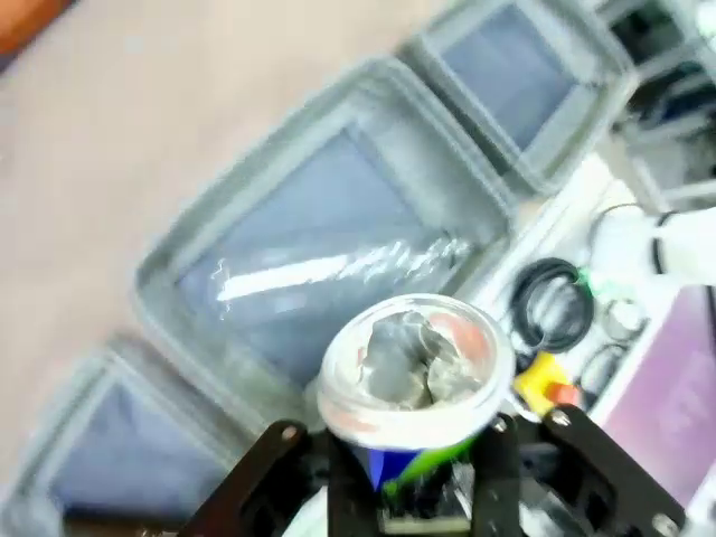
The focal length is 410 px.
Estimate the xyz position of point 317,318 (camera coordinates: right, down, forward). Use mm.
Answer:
(-40, 42, 391)

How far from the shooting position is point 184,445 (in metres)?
0.36

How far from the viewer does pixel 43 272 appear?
13.13 inches

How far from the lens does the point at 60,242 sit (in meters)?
0.34

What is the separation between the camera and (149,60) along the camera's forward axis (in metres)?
0.36

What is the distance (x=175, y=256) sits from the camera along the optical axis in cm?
33.3

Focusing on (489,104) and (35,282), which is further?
(489,104)

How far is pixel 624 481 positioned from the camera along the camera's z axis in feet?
0.24

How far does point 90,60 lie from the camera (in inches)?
13.31

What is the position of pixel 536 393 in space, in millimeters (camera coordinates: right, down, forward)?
(267, 177, 550)

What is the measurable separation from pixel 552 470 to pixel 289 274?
1.042 ft

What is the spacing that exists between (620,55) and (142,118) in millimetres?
605

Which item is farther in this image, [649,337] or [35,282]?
[649,337]

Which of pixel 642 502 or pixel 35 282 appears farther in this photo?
pixel 35 282

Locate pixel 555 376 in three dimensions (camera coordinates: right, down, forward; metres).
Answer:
(0.300, 0.155, 0.556)

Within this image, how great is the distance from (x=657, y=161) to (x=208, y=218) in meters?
2.02

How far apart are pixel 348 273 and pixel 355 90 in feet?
0.60

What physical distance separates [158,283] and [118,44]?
0.28 m

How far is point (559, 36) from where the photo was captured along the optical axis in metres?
0.46

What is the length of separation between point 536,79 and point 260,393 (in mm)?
506

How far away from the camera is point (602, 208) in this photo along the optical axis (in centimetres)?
65.0

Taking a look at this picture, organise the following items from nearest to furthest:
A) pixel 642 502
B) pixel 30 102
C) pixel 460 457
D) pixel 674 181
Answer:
pixel 642 502 < pixel 460 457 < pixel 30 102 < pixel 674 181

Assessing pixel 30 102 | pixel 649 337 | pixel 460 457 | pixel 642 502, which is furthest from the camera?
pixel 649 337
